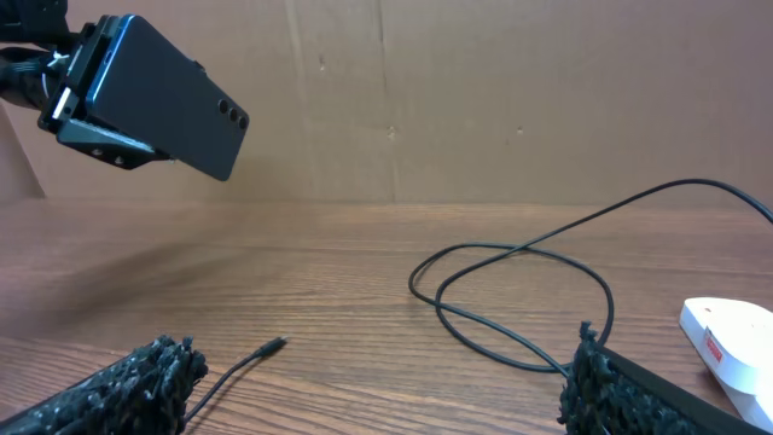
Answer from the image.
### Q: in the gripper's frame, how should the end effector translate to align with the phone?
17.5 centimetres left, 3.1 centimetres up.

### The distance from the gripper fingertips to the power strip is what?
~30.4 centimetres.

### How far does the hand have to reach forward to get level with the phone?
~23.1 centimetres.

